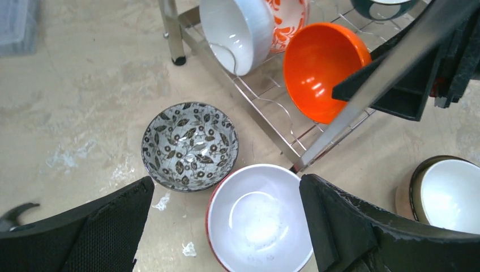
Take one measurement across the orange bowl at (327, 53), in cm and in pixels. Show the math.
True span ~ 10.2 cm
Opposite edges: (297, 108), (344, 27)
Apparent span = sqrt((344 - 297)**2 + (108 - 27)**2) = 94 px
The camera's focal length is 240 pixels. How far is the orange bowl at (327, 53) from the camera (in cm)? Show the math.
Depth = focal length * true span / apparent span = 240 * 10.2 / 94 = 26.0 cm
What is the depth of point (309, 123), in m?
0.39
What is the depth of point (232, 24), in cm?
34.4
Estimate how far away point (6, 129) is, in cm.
34.0
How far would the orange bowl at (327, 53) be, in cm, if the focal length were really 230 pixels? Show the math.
Depth = focal length * true span / apparent span = 230 * 10.2 / 94 = 25.0 cm
